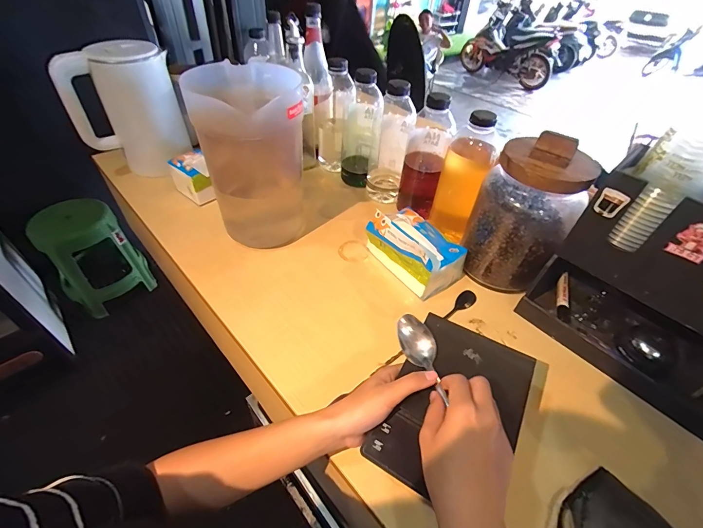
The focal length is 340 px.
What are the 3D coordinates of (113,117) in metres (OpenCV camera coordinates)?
(-0.473, -0.292, 0.667)

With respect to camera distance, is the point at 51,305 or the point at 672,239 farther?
the point at 51,305

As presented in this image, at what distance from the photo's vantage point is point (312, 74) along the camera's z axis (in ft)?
2.425

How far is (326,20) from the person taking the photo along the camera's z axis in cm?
147.0

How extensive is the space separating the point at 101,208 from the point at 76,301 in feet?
1.608

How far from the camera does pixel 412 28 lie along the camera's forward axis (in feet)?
3.734

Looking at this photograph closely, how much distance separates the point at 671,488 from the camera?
373 millimetres

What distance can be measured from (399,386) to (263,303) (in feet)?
0.924

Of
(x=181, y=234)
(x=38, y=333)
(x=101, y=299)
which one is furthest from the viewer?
(x=101, y=299)

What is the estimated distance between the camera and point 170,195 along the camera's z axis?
0.735 m

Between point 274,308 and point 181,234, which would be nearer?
point 274,308

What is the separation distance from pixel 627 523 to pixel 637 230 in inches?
12.70

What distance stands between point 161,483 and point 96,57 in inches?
27.59

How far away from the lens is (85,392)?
53.72 inches

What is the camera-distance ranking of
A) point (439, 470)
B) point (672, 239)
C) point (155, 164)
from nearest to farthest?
1. point (439, 470)
2. point (672, 239)
3. point (155, 164)

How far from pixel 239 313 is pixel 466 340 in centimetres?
34.0

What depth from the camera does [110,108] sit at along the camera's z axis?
2.116ft

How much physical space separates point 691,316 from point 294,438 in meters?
0.470

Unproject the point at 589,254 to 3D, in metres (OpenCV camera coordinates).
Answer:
(0.312, -0.013, 0.440)

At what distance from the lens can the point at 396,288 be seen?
55.8 centimetres

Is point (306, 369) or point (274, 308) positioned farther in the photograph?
point (274, 308)

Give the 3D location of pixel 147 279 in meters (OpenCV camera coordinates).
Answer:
(-1.056, 0.082, 1.737)

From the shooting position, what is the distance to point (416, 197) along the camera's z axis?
0.693 m
